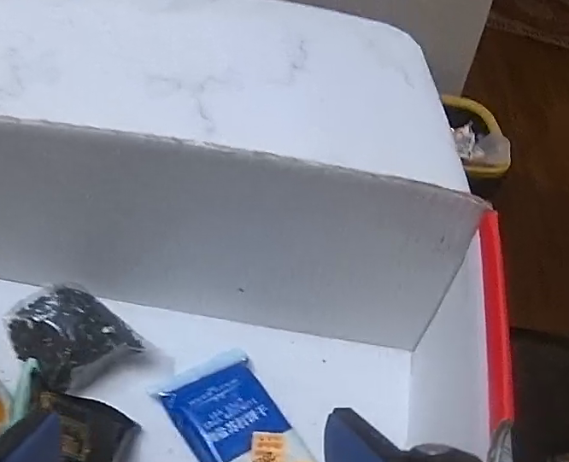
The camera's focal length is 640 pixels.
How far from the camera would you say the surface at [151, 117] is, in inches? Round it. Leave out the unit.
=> 17
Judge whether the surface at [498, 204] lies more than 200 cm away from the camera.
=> No.
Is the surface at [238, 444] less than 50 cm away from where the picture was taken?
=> Yes.
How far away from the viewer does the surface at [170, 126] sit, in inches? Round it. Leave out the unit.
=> 16
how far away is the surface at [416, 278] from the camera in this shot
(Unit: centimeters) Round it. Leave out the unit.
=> 28
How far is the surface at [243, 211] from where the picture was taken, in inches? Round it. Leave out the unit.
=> 10
